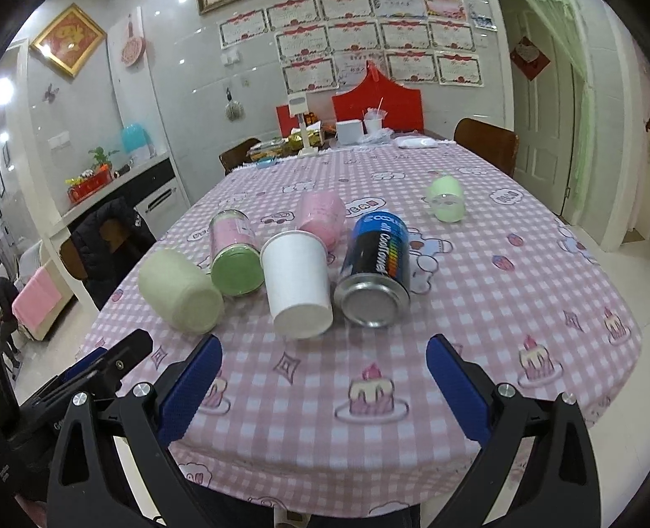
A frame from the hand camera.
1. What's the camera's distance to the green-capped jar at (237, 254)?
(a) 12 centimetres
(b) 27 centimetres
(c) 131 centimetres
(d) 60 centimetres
b
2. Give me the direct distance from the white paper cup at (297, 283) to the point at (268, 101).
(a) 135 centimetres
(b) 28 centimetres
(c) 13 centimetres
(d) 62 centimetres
a
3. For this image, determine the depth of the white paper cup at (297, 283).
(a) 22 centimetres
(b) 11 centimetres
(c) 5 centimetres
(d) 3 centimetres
a
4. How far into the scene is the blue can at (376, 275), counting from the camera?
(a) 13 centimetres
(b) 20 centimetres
b
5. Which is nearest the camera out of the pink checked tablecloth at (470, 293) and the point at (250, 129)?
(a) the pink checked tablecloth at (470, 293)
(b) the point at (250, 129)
a
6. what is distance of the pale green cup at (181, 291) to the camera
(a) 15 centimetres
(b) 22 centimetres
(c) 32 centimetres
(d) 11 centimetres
b
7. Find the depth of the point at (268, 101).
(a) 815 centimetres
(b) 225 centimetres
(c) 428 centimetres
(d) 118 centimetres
d
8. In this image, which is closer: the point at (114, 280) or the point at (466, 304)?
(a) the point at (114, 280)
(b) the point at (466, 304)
b
